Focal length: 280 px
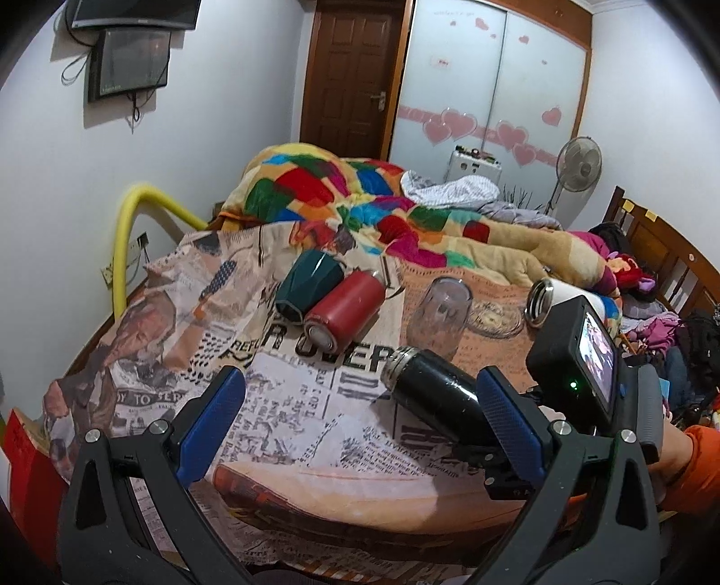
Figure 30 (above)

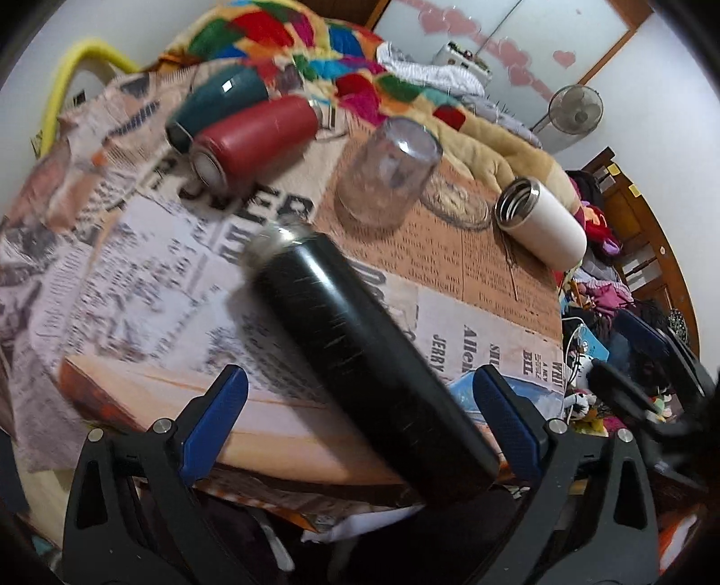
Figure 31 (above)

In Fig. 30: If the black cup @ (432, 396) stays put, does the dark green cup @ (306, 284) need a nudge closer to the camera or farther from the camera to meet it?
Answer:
Closer.
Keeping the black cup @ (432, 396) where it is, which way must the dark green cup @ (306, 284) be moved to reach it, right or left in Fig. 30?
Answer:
Right.
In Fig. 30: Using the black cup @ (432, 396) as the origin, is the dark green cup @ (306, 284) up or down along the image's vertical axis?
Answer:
Up.
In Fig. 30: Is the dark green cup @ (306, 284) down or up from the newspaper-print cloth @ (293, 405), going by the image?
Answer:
Up.
